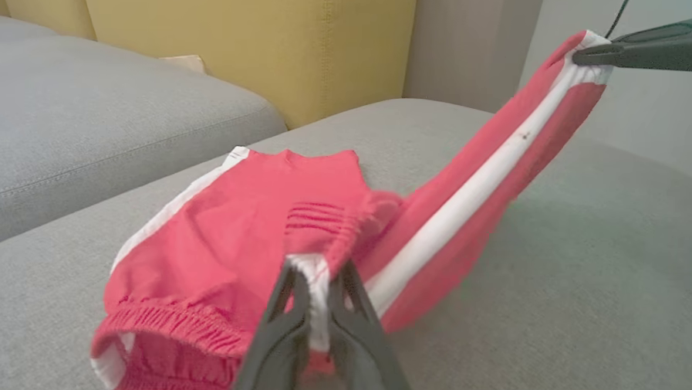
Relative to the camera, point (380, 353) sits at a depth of seven centimetres.
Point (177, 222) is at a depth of twenty-eight centimetres.
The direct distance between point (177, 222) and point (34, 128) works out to forty-three centimetres.
